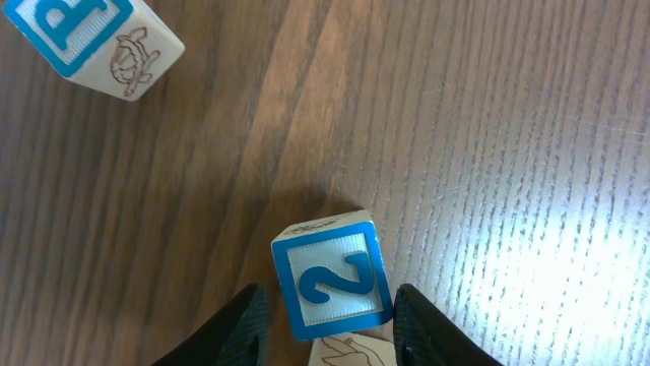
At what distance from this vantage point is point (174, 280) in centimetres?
12.5

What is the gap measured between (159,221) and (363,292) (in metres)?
0.083

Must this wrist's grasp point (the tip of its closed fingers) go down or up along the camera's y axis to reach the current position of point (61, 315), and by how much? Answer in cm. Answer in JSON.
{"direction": "down", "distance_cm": 1.8}

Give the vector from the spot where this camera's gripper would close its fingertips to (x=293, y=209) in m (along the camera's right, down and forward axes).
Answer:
(-0.012, -0.024, 0.027)

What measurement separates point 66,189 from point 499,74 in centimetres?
16.9

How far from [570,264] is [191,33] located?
163mm

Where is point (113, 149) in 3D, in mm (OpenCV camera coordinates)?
(-82, -13, 126)

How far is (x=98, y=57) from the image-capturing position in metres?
0.095

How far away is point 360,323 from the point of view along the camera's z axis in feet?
0.298

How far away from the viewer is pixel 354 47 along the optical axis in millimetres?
120

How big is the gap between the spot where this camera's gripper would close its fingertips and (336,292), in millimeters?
7

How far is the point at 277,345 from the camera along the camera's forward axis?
0.124 meters

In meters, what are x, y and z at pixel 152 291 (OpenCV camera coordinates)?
(-0.067, 0.041, 0.126)

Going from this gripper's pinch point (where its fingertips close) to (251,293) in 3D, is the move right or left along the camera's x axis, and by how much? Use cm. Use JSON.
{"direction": "left", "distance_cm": 1.8}

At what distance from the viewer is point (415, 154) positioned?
0.119m

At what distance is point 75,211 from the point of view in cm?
12.7

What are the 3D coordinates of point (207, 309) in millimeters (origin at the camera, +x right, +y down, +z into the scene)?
(-45, 48, 125)

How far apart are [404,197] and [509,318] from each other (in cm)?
5.8

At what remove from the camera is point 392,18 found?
0.390ft

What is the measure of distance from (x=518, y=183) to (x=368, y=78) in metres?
0.066

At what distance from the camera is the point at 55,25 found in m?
0.094

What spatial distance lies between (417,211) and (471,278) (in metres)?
0.031
